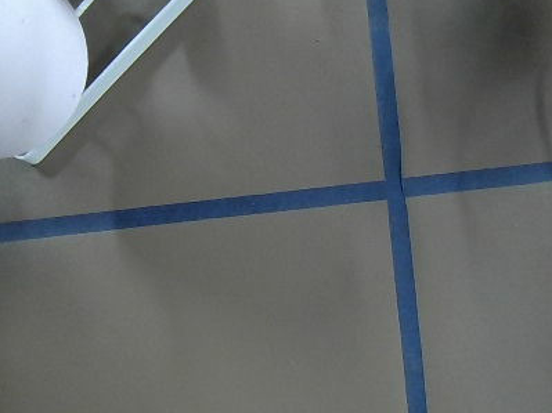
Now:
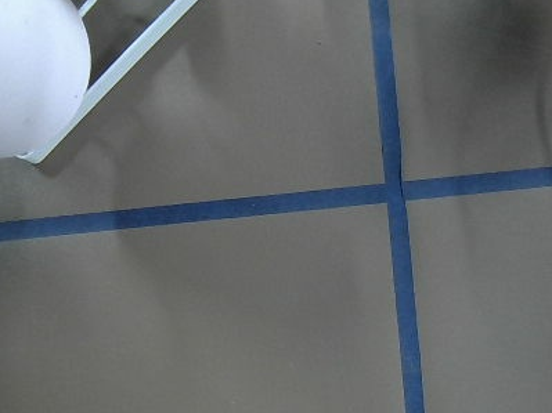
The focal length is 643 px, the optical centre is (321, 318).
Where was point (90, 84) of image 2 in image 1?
[88, 84]
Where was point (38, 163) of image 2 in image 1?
[36, 164]
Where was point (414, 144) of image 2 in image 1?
[413, 140]
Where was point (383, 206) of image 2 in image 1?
[383, 203]
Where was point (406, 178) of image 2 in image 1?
[405, 175]
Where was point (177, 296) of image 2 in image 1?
[178, 295]
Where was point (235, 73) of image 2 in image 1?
[234, 71]
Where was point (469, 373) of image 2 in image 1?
[471, 370]
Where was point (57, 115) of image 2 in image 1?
[55, 114]
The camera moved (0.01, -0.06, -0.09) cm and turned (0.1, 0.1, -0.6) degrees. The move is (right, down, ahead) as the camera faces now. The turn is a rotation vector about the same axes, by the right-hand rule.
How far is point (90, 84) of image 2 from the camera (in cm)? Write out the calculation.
Match in image 1: (88, 84)
Lens distortion: small
Corrected for the turn = (88, 84) rotated by (-0.1, -0.1, 0.6) degrees = (89, 83)
Parallax in x = 89 - 90 = -1 px, too small to triangulate
Estimated depth ≈ 33.0 cm
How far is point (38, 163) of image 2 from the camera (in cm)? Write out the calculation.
Match in image 1: (36, 164)
Lens distortion: small
Corrected for the turn = (36, 164) rotated by (-0.1, -0.1, 0.6) degrees = (36, 162)
Parallax in x = 36 - 38 = -2 px, too small to triangulate
Estimated depth ≈ 33.4 cm
